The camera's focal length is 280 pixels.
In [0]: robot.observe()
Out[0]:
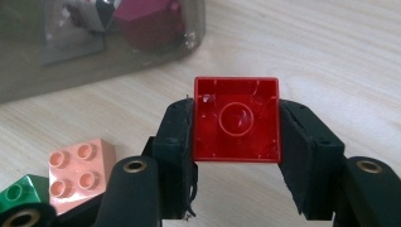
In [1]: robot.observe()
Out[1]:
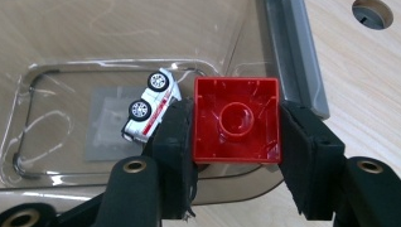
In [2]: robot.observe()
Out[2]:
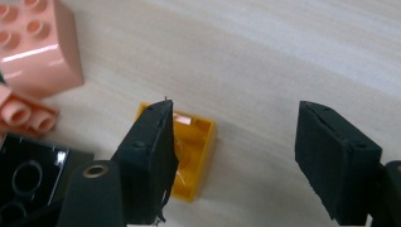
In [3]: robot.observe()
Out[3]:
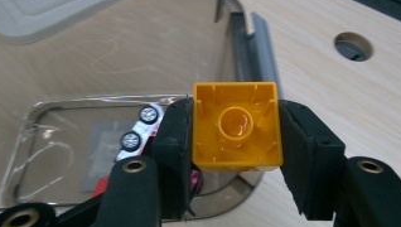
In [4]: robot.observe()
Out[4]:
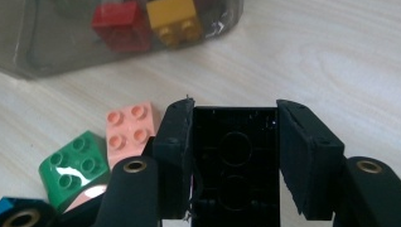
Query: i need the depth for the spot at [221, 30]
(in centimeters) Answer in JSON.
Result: {"answer_cm": 20.5}
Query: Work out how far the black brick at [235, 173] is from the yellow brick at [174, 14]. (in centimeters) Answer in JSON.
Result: {"answer_cm": 12.4}
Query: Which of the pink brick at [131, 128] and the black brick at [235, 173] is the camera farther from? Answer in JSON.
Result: {"answer": "pink brick"}
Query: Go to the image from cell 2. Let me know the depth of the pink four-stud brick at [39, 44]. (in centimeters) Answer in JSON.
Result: {"answer_cm": 13.3}
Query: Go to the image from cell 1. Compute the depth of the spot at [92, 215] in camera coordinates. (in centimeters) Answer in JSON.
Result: {"answer_cm": 6.7}
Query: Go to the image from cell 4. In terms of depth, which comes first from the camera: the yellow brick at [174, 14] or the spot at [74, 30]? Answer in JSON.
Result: {"answer": "yellow brick at [174, 14]"}
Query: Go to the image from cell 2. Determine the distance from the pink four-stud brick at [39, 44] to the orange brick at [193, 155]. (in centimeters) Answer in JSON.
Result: {"answer_cm": 9.3}
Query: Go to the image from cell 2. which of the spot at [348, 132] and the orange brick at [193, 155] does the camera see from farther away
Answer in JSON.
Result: {"answer": "orange brick at [193, 155]"}
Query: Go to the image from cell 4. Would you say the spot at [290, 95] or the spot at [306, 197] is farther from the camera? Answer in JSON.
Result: {"answer": "spot at [290, 95]"}
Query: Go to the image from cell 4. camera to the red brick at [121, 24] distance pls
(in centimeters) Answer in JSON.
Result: {"answer_cm": 18.7}
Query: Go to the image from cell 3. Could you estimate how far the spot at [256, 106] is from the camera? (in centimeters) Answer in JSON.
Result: {"answer_cm": 11.1}
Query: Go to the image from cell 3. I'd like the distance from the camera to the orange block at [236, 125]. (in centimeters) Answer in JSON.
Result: {"answer_cm": 10.8}
